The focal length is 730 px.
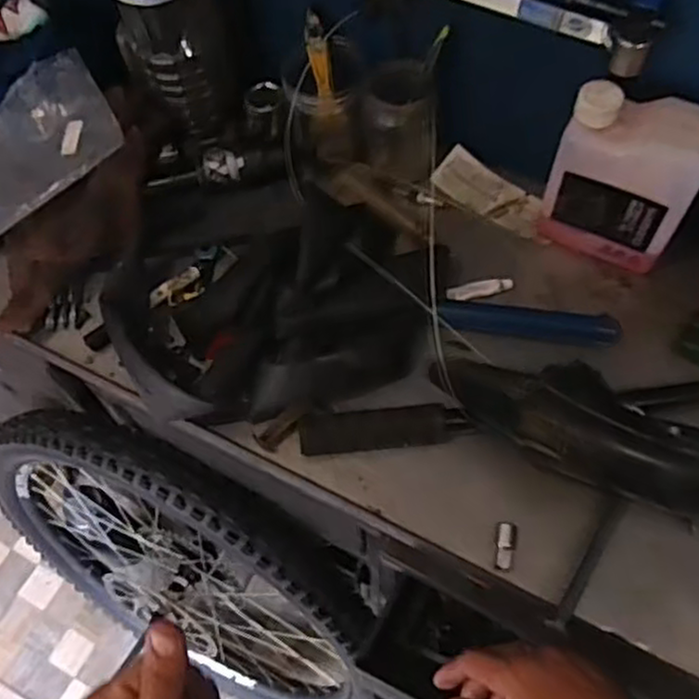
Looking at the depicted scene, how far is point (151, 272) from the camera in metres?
0.743

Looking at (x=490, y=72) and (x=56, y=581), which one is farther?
(x=56, y=581)

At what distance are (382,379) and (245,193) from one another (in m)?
0.258

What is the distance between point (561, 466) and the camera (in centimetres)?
62.1

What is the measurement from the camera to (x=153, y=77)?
0.777 meters

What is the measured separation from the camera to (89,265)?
0.749 metres

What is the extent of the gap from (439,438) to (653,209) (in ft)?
0.917

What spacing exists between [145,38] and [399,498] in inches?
20.46

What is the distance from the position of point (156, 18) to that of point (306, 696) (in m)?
0.997

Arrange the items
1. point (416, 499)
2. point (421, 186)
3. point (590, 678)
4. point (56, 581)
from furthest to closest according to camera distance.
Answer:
point (56, 581) > point (421, 186) > point (416, 499) > point (590, 678)

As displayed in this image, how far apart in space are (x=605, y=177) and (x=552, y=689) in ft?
1.366

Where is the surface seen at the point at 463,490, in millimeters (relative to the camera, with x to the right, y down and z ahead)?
(97, 121, 631)

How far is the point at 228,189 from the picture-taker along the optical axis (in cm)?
78.2

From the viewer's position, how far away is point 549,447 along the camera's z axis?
0.623m

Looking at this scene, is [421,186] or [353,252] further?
[421,186]

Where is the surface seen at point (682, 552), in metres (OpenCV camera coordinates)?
(0.270, 0.164, 0.598)

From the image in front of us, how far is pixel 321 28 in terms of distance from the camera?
2.409ft

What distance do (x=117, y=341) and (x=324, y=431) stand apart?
8.07 inches

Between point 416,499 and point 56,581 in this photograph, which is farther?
point 56,581

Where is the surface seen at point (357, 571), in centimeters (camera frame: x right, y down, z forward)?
(0.9, 26.3, 87.8)

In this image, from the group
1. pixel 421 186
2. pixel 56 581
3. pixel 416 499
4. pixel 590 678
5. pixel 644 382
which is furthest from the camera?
pixel 56 581

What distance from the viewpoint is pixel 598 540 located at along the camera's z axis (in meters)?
0.601

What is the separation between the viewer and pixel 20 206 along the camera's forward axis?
760 millimetres
